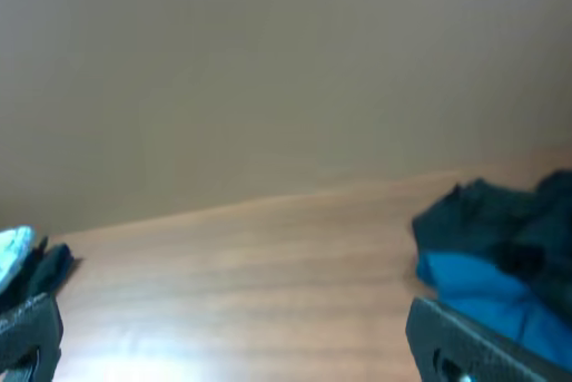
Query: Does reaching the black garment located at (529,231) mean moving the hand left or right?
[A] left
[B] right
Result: [B] right
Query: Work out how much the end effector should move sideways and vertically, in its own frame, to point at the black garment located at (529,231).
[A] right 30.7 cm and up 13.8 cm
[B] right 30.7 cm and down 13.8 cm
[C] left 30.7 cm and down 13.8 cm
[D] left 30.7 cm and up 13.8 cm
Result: [B] right 30.7 cm and down 13.8 cm
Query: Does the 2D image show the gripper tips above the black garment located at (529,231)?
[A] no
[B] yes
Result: [A] no
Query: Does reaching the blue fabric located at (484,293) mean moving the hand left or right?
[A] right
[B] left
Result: [A] right
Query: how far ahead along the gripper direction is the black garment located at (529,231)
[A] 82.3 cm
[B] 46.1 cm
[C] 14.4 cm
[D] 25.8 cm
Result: [D] 25.8 cm
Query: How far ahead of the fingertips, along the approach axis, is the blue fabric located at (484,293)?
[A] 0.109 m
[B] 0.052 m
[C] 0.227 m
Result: [C] 0.227 m
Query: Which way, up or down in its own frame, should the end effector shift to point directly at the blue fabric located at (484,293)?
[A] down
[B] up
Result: [A] down
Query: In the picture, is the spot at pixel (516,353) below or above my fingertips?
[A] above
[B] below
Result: [B] below
